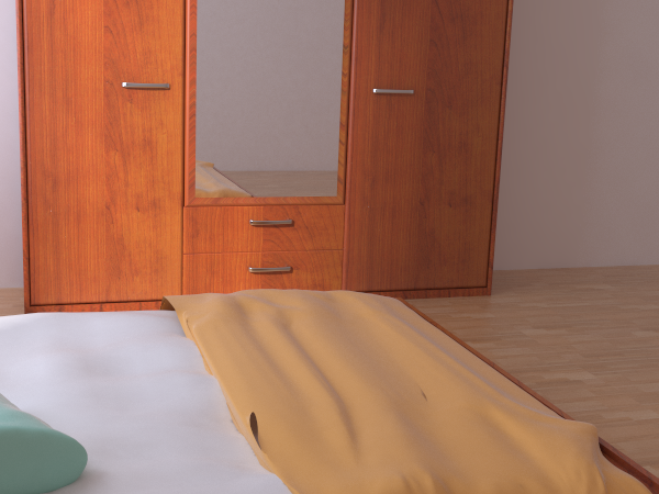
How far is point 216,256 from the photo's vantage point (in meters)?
4.00

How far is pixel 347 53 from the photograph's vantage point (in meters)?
3.98

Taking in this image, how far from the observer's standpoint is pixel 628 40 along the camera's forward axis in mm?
4870

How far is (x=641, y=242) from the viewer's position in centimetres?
514

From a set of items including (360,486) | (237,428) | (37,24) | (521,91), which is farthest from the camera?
(521,91)

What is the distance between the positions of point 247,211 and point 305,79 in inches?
23.0

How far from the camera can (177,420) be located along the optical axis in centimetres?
202

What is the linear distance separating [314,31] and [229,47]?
36 cm

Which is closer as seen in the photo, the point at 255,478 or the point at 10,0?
the point at 255,478

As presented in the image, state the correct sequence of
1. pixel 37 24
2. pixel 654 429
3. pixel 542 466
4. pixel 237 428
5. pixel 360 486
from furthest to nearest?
pixel 37 24
pixel 654 429
pixel 237 428
pixel 542 466
pixel 360 486

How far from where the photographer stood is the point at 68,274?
3.83 meters

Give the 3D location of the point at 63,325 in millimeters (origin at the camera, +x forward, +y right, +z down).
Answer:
(2667, -729, 215)

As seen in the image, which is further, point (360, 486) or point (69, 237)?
point (69, 237)

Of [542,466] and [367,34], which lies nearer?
[542,466]

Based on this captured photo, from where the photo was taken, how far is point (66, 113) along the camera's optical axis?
370cm

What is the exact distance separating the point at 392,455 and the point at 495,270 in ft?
10.4

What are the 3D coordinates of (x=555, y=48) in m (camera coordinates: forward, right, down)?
(4.76, 1.10, -0.97)

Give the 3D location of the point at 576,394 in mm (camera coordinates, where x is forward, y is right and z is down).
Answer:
(3180, 806, 483)

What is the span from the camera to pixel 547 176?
16.1 feet

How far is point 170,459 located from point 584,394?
176 centimetres

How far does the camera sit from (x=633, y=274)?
16.2ft

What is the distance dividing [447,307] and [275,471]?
2.46 meters

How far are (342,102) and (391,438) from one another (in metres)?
2.33
